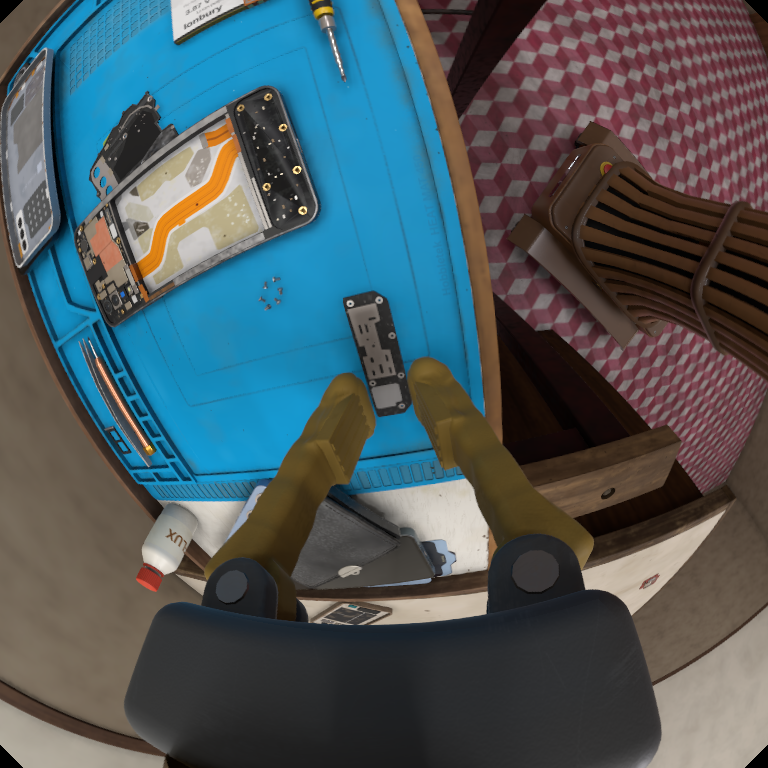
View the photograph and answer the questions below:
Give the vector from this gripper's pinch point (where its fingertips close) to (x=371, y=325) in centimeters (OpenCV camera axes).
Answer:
(-0.9, -3.2, 1.3)

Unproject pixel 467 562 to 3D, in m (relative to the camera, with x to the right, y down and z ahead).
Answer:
(0.080, 0.171, 0.264)

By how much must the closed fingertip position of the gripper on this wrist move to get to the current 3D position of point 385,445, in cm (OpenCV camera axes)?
(-0.2, 3.2, 5.2)

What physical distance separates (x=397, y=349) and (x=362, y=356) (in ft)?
0.06

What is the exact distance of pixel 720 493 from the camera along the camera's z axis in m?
0.27

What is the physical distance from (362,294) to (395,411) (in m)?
0.07

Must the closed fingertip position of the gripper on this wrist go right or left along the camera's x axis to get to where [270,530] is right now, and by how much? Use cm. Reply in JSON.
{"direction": "left", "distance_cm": 3.3}

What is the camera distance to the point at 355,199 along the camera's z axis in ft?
0.40

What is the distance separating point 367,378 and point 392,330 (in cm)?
2.9

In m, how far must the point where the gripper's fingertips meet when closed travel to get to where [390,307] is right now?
0.04

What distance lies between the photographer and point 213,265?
0.13 meters

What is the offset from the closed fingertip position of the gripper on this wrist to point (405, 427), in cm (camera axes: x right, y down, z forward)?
(0.9, 2.0, 4.4)

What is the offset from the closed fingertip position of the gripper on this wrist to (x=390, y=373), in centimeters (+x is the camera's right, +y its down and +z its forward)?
(0.0, -1.0, 2.5)

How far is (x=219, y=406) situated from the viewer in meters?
0.18

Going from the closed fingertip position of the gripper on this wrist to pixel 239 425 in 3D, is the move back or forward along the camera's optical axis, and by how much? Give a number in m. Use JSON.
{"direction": "forward", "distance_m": 0.050}

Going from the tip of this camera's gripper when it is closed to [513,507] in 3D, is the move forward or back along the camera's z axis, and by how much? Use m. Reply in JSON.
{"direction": "back", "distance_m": 0.073}

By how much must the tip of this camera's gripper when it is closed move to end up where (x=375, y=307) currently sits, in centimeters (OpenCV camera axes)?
(-0.7, -4.0, 0.8)

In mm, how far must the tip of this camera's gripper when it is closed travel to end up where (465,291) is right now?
58

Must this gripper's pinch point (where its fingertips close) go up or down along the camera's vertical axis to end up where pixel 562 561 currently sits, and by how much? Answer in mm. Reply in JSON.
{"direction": "down", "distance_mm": 28}

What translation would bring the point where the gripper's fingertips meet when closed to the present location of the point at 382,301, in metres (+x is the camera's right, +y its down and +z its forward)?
(-0.004, -0.043, 0.007)
